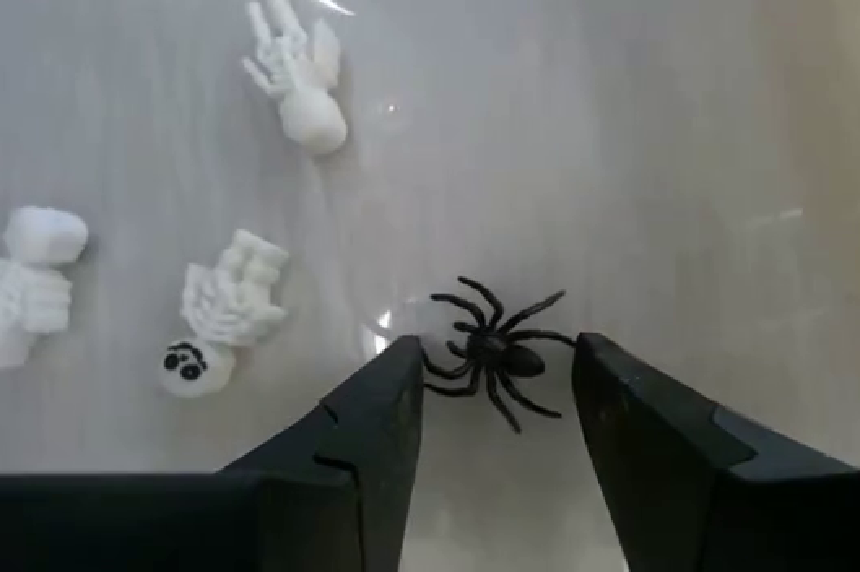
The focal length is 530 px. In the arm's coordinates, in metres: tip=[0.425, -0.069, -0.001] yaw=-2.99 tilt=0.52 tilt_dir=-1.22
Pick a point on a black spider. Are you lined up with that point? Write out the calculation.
Black spider: at (495, 348)
Spot straight below the gripper: (511, 368)
Offset right in the picture ≈ -0.004 m
Offset up in the picture ≈ 0.004 m
Picture right, in the arm's axes = (cos(yaw), sin(yaw)) = (cos(-2.99), sin(-2.99)) = (-0.989, -0.151)
Picture up, in the arm's axes = (-sin(yaw), cos(yaw)) = (0.151, -0.989)
Move = offset right × picture right + offset up × picture up = -0.004 × (-0.989, -0.151) + 0.004 × (0.151, -0.989) = (0.005, -0.003) m
Goal = tip + move = (0.425, -0.069) + (0.005, -0.003) = (0.430, -0.072) m
Distance to move = √(0.005² + (-0.003)²) = 0.006 m
Lined up (within 0.02 m)? 0.006 < 0.02, so yes
